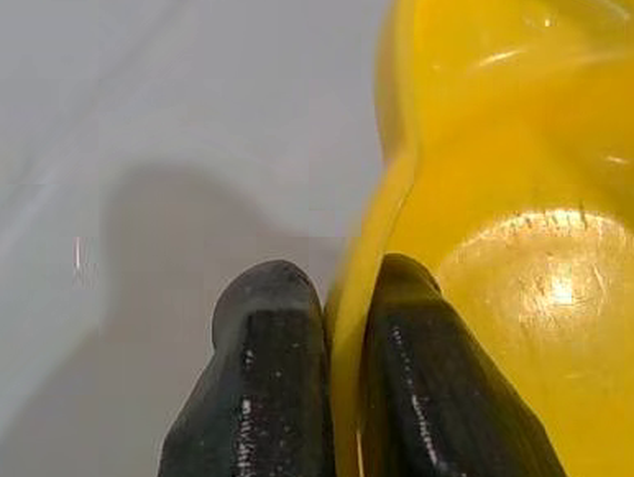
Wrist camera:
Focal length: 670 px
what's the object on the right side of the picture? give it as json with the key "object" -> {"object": "yellow plastic bowl or dish"}
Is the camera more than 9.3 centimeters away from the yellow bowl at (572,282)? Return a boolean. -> true
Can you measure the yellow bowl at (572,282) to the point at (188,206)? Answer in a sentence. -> A string stretched from the yellow bowl at (572,282) to the point at (188,206) would measure 9.1 centimeters.
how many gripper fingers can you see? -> two
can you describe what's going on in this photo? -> two dark gripper fingers are closed around the rim of a shiny yellow plastic object that looks like a bowl or dish. it's on a plain, pale grey surface, with a soft shadow falling to the left of the fingers.
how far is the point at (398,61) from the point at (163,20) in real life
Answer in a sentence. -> A straight line from the point at (163,20) to the point at (398,61) would be 12.2 centimeters long.
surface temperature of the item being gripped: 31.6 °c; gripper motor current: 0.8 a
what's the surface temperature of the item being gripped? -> 31.6 °c
